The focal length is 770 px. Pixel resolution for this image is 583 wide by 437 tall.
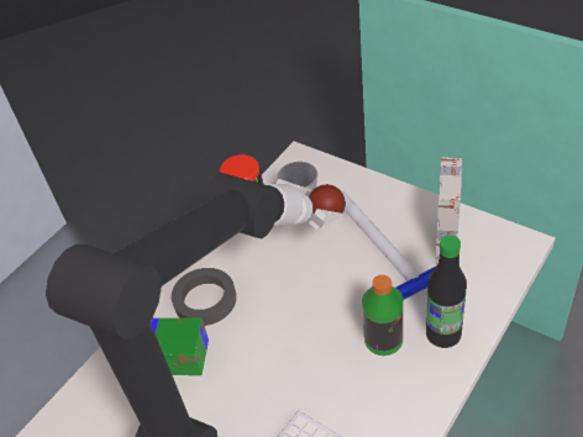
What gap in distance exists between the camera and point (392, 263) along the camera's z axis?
1373 mm

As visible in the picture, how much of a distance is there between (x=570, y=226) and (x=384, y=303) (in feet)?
2.618

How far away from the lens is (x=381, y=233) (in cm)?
140.9

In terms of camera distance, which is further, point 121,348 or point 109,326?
point 121,348

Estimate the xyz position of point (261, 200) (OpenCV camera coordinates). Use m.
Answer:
(-0.042, -0.025, 1.081)

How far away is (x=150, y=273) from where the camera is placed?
794 millimetres

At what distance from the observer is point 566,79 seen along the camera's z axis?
1522 mm

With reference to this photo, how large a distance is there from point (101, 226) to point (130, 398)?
1.724m

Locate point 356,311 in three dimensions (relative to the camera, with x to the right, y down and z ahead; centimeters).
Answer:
(11.3, 16.2, 132.4)

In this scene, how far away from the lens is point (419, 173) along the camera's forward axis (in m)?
1.956

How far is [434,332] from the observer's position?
1.234m

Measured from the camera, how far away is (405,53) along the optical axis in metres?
1.721

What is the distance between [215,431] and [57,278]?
38.2 centimetres

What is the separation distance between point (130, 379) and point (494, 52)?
1.067m

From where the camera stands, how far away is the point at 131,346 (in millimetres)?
833
